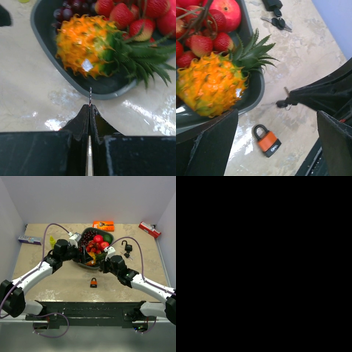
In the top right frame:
Before grasping the orange padlock at [267, 141], does the gripper need to go left?
A) No B) Yes
B) Yes

Along the approach direction, how far must the gripper still advance to reach the orange padlock at [267, 141]?
A) 11 centimetres B) 7 centimetres C) 3 centimetres D) 5 centimetres
D) 5 centimetres

